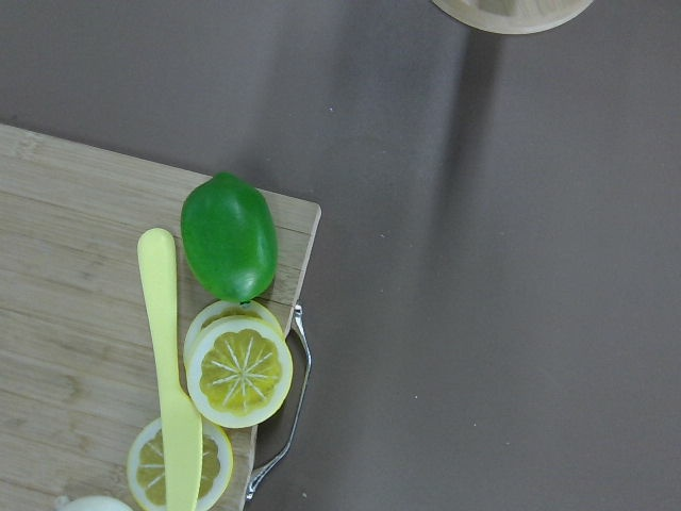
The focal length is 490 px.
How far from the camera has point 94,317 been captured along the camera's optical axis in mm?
295

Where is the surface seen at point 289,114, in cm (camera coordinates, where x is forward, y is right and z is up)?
(33.0, -3.5, 9.4)

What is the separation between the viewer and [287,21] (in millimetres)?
340

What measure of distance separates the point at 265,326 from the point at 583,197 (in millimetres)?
222

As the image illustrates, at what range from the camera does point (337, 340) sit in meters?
0.31

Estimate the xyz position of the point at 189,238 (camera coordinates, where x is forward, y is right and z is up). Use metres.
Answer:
(0.259, -0.080, 0.008)

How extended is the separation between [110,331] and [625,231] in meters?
0.33

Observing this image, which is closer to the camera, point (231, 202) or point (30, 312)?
point (231, 202)

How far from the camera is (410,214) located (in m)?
0.32

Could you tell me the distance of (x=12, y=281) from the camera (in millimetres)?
297

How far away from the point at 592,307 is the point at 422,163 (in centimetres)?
14.2

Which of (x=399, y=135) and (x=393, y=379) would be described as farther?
(x=399, y=135)

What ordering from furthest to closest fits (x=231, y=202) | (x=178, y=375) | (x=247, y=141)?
(x=247, y=141)
(x=178, y=375)
(x=231, y=202)

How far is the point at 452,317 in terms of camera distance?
12.30 inches

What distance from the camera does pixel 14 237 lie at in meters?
0.30

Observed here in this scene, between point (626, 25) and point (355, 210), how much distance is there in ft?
0.76

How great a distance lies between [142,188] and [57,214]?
2.10 inches

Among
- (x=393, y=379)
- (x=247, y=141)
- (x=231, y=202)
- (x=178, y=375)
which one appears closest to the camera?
(x=231, y=202)

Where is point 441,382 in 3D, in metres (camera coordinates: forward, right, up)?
(0.307, 0.062, -0.080)

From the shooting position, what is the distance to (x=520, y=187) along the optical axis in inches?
12.81

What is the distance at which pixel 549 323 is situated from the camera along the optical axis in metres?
0.31

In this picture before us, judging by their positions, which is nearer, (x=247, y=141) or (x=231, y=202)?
(x=231, y=202)

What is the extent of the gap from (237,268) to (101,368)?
4.45 inches
